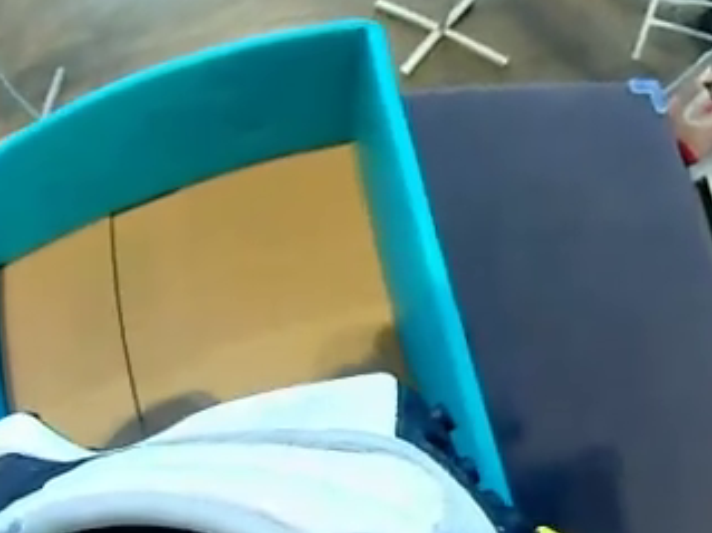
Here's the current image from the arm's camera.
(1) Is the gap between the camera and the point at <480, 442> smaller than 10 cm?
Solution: No
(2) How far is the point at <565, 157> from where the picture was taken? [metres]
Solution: 0.386 m from the camera.
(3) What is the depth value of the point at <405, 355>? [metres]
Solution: Somewhere near 0.332 m.
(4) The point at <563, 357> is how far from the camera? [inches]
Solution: It's 13.3 in away.
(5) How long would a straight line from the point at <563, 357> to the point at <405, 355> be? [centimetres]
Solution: The distance is about 12.7 cm.
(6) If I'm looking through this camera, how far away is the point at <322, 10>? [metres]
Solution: Looks like 1.432 m.
